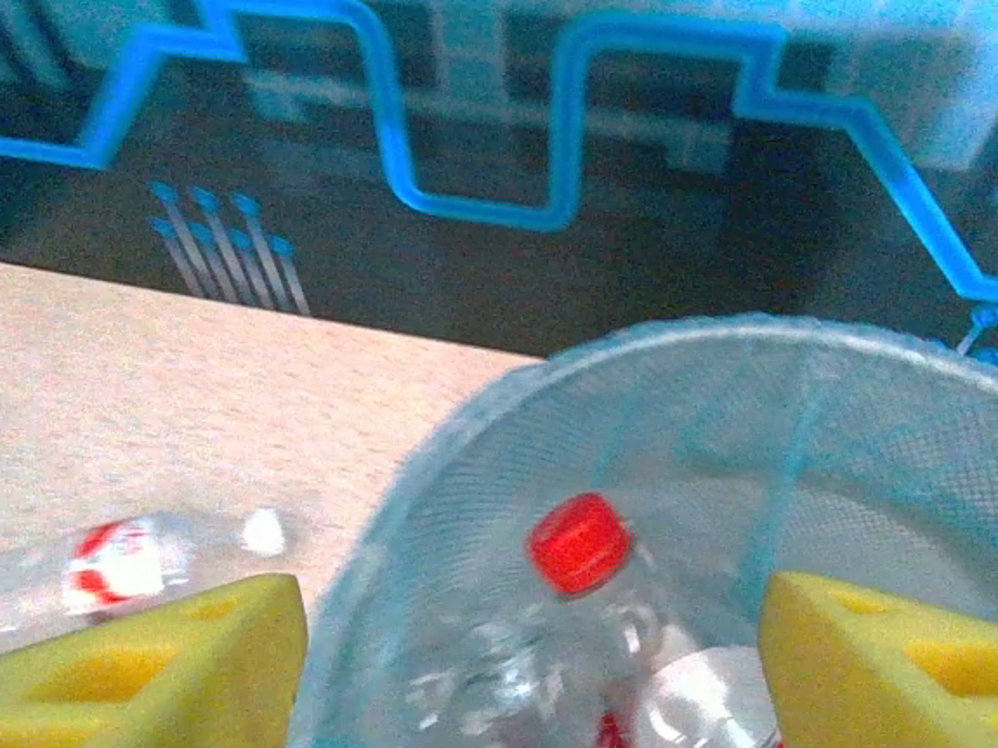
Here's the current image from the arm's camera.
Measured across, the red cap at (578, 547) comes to 29 millimetres.
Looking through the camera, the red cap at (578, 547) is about 202 millimetres away.
